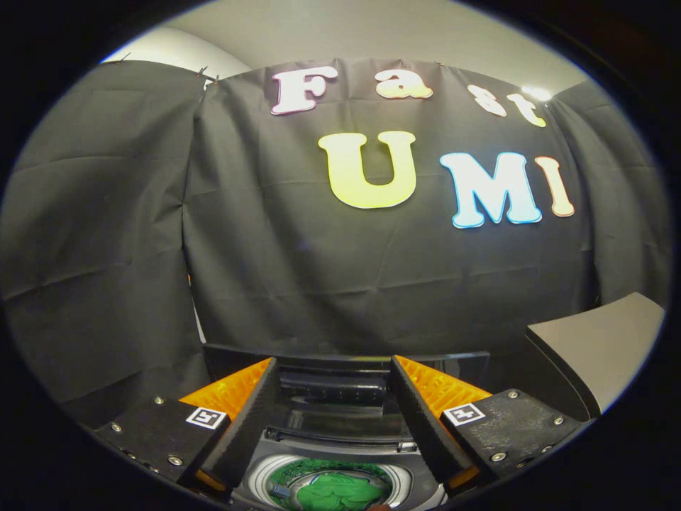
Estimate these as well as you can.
I'd like the distance from the camera to the point at x=462, y=181. I need it in centimetres. Answer in a sentence. The camera is 67.9 cm from the point at x=462, y=181.
If I'm looking through this camera, how far away is the point at x=322, y=90? I need it in centimetres. Tell me briefly. Somewhere near 69.2 cm.
What's the depth of the point at x=289, y=240 in this frame? I need it in centimetres. Tell me briefly. Depth: 67.9 cm.
